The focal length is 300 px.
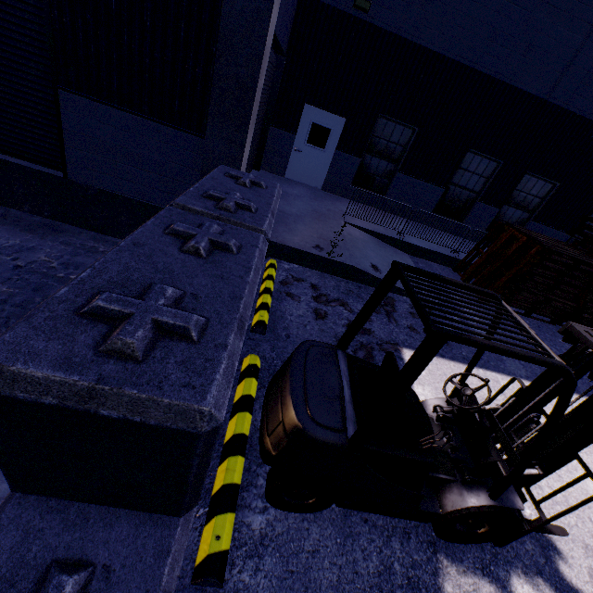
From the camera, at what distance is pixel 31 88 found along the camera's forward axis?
5.13 metres

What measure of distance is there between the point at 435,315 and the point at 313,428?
1.14 m

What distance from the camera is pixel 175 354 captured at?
1371 millimetres

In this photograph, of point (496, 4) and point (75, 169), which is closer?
point (75, 169)

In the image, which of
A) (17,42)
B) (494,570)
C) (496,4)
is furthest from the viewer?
(496,4)

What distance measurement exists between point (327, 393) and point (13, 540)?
1.92 meters

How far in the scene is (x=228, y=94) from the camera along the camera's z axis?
188 inches

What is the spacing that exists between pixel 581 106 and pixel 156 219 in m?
14.2

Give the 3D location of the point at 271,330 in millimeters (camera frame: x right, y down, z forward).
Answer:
(-382, 526, 4609)

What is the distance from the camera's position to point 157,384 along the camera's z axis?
122cm

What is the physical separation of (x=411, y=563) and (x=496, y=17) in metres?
13.1

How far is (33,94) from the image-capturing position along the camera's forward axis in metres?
5.17

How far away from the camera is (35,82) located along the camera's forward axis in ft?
16.7

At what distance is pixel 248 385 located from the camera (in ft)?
11.4

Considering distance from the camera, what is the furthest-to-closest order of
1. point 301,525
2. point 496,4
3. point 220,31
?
point 496,4, point 220,31, point 301,525

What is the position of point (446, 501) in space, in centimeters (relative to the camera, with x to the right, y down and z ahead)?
(134, 184, 265)

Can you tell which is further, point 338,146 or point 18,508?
point 338,146

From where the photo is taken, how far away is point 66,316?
1353 millimetres

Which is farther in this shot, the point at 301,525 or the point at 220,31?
the point at 220,31

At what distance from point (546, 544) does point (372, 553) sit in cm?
213

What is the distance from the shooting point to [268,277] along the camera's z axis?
5.54 m

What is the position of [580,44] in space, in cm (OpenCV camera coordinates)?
(862, -766, 900)

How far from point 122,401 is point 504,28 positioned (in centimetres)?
1331
